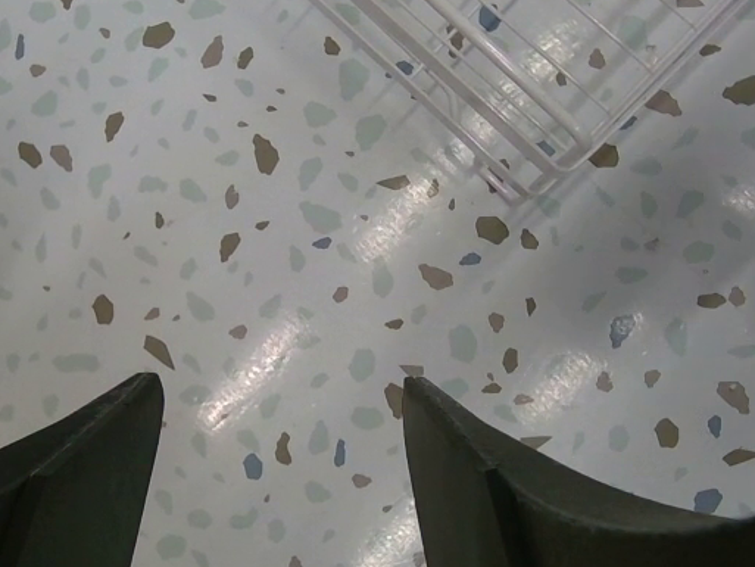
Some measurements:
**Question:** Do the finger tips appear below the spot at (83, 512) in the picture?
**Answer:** No.

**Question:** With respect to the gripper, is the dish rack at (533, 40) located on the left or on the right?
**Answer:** Right.

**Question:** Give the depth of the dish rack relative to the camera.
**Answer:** 31.8 centimeters.

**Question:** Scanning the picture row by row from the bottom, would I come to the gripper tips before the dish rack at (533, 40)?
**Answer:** Yes.

